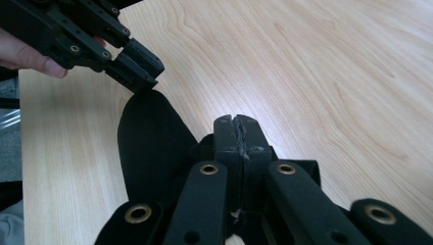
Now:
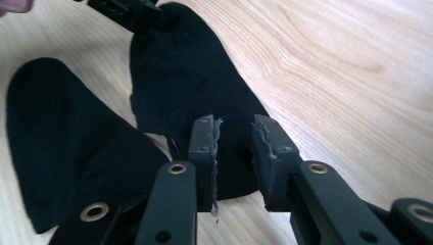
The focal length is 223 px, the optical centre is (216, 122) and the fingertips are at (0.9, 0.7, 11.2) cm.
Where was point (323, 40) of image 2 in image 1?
[364, 121]
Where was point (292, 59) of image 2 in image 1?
[337, 132]
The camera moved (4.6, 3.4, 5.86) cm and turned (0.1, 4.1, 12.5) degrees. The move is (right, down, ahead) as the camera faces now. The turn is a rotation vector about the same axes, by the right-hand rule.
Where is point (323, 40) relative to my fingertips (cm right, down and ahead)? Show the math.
Same point in image 1: (364, 121)
Lens distortion: small
Corrected for the turn = (364, 121) rotated by (-0.1, -4.1, -12.5) degrees = (339, 92)
Shift in y = 92 - 40 = 52 px
Pixels from centre = 92 - 122 = -30 px
Depth = (focal length * move down - pixels from centre * move ahead) / shift = (223 * 3.4 - (-30) * 5.86) / 52 = (758.2 - (-175.8)) / 52 = 934 / 52 = 18.0 cm
Right of the camera = (x - centre x) * depth / focal length = (323 - 216) * 18.0 / 223 = 8.6 cm
Down from the camera = (y - centre y) * depth / focal length = (40 - 122) * 18.0 / 223 = -6.6 cm
Offset = (right, down, depth) - fingertips = (8.6, -6.6, 18.0) - (0.9, 0.7, 11.2) = (7.7, -7.3, 6.8) cm
Between the fingers? no
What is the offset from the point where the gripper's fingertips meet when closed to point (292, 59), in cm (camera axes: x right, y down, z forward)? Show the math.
Same point in image 1: (337, 132)
Lens distortion: small
Corrected for the turn = (337, 132) rotated by (-0.1, -4.1, -12.5) degrees = (317, 108)
Shift in y = 108 - 59 = 49 px
Pixels from centre = 108 - 122 = -14 px
Depth = (focal length * move down - pixels from centre * move ahead) / shift = (223 * 3.4 - (-14) * 5.86) / 49 = (758.2 - (-82.04)) / 49 = 840.24 / 49 = 17.1 cm
Right of the camera = (x - centre x) * depth / focal length = (292 - 216) * 17.1 / 223 = 5.8 cm
Down from the camera = (y - centre y) * depth / focal length = (59 - 122) * 17.1 / 223 = -4.8 cm
Offset = (right, down, depth) - fingertips = (5.8, -4.8, 17.1) - (0.9, 0.7, 11.2) = (4.9, -5.5, 5.9) cm
Between the fingers? no
